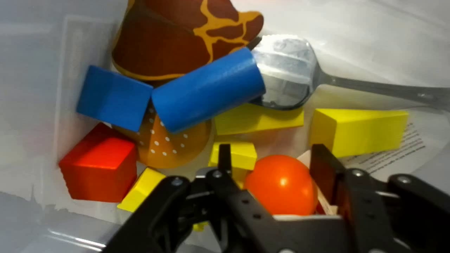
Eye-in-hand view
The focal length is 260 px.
need distance the red block at (100,165) to the blue cylinder at (209,89)
Report lengths in millimeters. Roughly is fine.
Answer: 78mm
What's the actual width across the red block? Report lengths in millimeters. Roughly is fine.
Answer: 52mm
Compare the depth of the metal utensil and the blue cylinder; which is closer to the camera?
Answer: The blue cylinder
The red block — depth? Report lengths in millimeters. Roughly is fine.
Answer: 150mm
